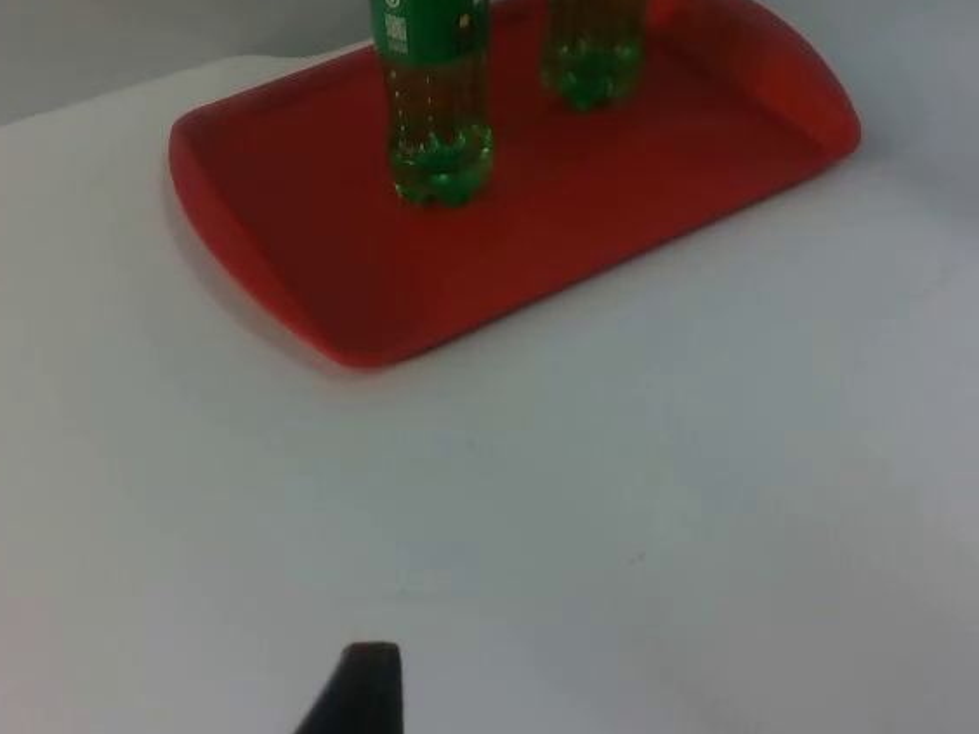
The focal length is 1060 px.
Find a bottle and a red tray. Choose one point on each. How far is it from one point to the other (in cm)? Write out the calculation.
Bottle: at (429, 28), depth ≈ 52.3 cm
Red tray: at (738, 115), depth ≈ 65.8 cm
Difference across the image ≈ 19.0 cm
Depth difference = 65.8 − 52.3 = 13.5 cm
Straight-line distance = √(difference across the image² + depth difference²) = √(19.0² + 13.5²) = 23.3 cm
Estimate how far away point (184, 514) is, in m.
0.490
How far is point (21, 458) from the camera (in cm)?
51.7
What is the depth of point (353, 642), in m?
0.439
